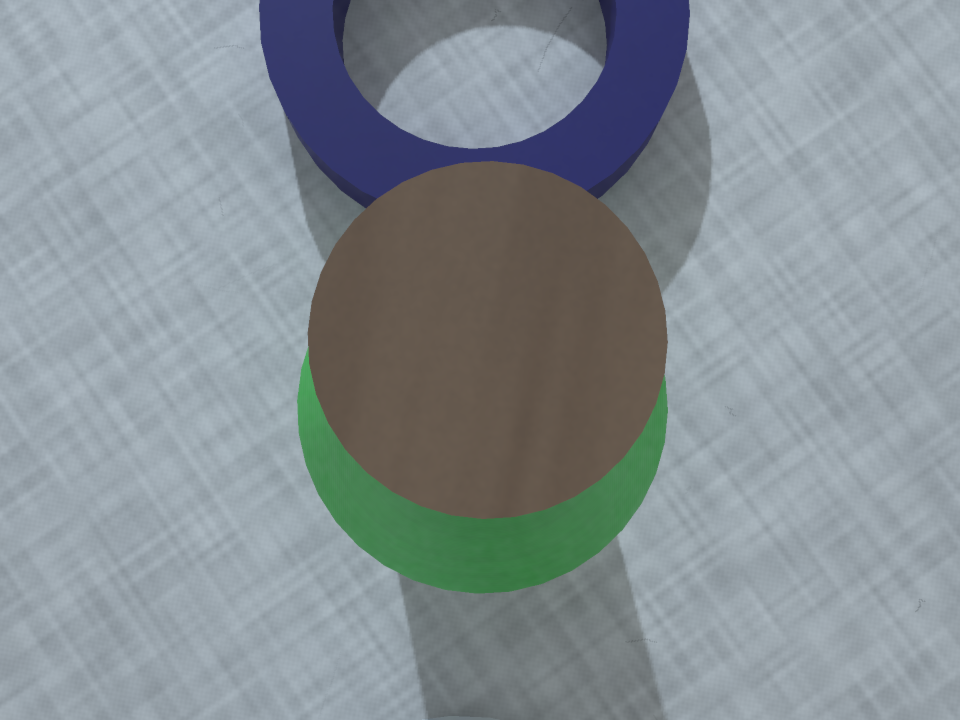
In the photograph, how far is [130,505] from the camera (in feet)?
1.069

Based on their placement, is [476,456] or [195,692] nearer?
[476,456]

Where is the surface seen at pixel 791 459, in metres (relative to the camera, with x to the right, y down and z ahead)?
(0.087, 0.028, 0.328)

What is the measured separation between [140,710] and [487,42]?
21.0 cm

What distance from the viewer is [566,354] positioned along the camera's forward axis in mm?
98

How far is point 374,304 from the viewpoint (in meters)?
0.098

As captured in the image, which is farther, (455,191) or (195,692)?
(195,692)

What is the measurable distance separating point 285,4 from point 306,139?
0.123ft

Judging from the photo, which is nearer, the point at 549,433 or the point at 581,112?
the point at 549,433

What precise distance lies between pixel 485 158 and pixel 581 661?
0.138 m

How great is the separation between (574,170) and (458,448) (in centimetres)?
22.3

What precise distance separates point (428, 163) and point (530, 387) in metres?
0.221

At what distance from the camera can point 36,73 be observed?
0.338 metres

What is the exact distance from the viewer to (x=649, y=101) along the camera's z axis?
1.027ft

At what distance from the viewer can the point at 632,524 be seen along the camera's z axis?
326 mm

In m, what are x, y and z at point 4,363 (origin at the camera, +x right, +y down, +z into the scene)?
(-0.133, 0.001, 0.330)

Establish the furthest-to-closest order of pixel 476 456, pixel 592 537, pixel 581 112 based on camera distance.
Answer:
pixel 581 112 > pixel 592 537 > pixel 476 456

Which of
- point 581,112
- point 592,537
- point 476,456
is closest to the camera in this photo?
point 476,456

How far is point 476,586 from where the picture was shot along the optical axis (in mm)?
184

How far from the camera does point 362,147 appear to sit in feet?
1.022

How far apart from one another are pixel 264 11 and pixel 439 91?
0.176ft

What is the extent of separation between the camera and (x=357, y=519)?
0.585 feet

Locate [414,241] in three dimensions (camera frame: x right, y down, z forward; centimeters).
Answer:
(-0.5, -1.0, 9.9)
